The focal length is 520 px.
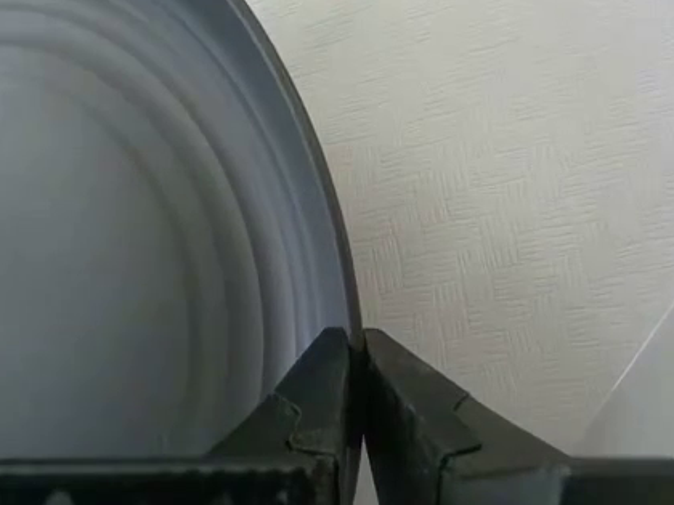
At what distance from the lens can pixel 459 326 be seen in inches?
5.96

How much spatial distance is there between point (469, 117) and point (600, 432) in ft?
0.312

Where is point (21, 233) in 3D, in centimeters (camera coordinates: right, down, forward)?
(-8.3, -0.5, 13.2)

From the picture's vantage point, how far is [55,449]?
0.134 m

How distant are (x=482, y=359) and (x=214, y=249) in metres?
0.081

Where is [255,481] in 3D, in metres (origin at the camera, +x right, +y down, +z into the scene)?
(-0.005, 0.015, 0.034)

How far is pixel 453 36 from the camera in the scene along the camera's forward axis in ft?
0.530

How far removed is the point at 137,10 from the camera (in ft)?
0.380

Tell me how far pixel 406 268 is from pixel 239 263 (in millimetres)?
55

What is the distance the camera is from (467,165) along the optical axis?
0.156 meters

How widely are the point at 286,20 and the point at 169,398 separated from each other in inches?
4.89

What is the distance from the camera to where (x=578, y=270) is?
0.148m

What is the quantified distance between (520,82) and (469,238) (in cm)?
4.8

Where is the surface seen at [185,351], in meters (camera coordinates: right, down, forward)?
(-0.038, 0.025, 0.127)

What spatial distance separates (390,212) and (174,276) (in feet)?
0.221

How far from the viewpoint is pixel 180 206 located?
0.408 feet

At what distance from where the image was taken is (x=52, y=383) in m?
0.134

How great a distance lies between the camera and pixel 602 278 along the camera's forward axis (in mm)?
147

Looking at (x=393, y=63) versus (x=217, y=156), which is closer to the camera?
(x=217, y=156)
